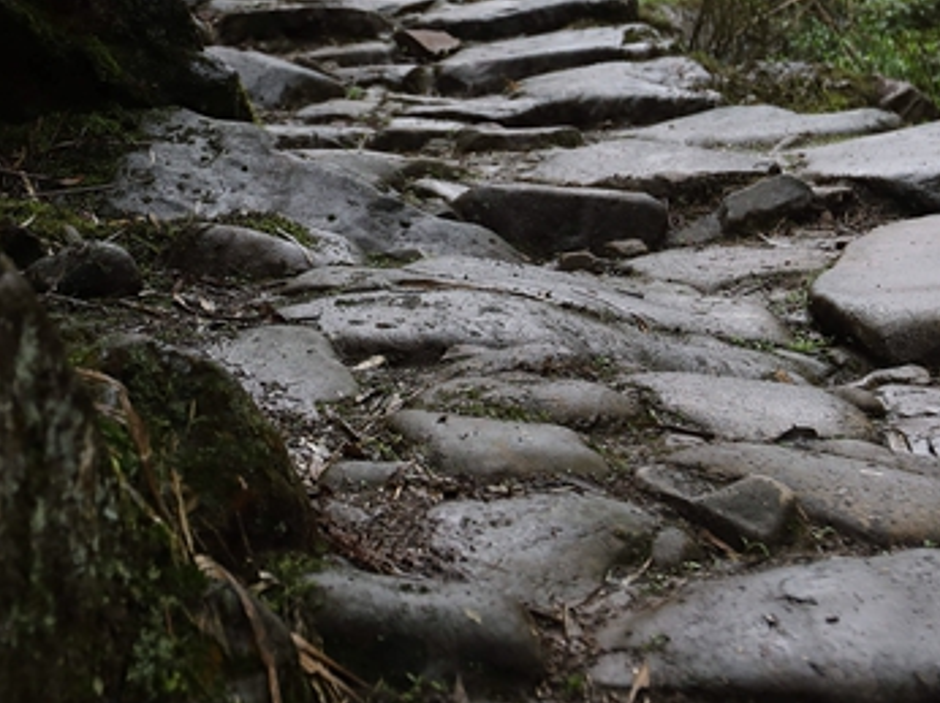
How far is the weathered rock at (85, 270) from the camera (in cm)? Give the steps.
Edge pixels: (26, 270), (140, 270)
Real span: about 23.4 cm
Span in pixels = 140 - 26 = 114 px
Focal length: about 1520 px
Distance from the camera = focal length * real span / span in pixels = 1520 * 23.4 / 114 = 312.0 cm
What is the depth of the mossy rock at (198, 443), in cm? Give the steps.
Edge pixels: (124, 333), (257, 558)
Real span: about 32.4 cm
Span in pixels = sqrt((257 - 124)^2 + (558 - 333)^2) = 261 px
Distance from the camera = focal length * real span / span in pixels = 1520 * 32.4 / 261 = 188.7 cm
